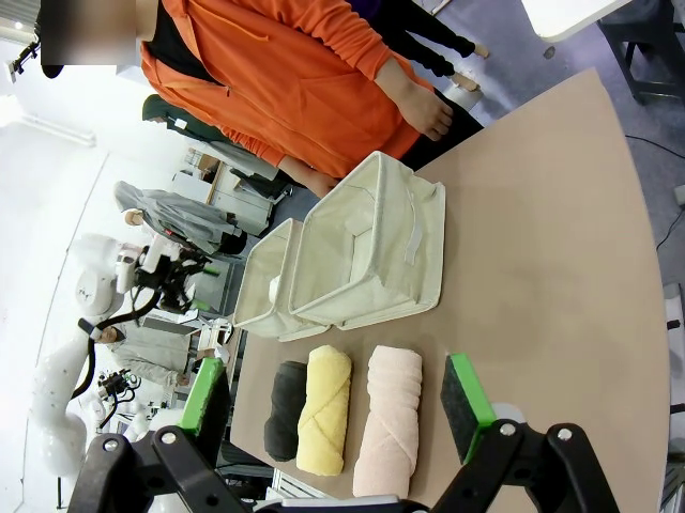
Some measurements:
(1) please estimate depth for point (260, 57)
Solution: 61.1 centimeters.
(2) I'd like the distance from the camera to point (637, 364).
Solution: 27.9 centimeters.
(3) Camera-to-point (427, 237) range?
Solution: 58.2 centimeters.
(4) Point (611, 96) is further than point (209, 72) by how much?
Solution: 51.4 centimeters.
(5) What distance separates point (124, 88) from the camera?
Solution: 334.1 centimeters.
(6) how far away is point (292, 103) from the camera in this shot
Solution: 68.1 centimeters.
